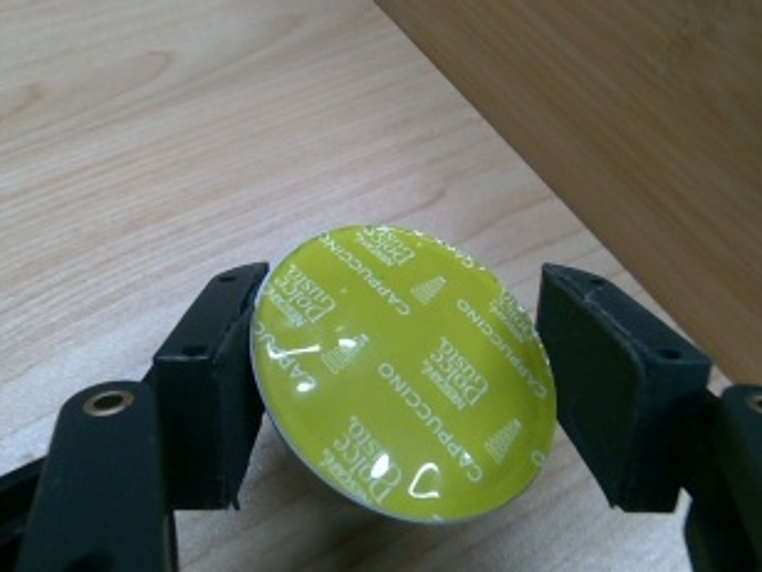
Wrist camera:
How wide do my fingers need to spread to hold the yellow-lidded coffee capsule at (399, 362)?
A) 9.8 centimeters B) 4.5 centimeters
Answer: B)
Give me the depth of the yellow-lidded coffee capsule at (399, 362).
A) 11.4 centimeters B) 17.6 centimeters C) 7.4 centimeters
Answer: C)
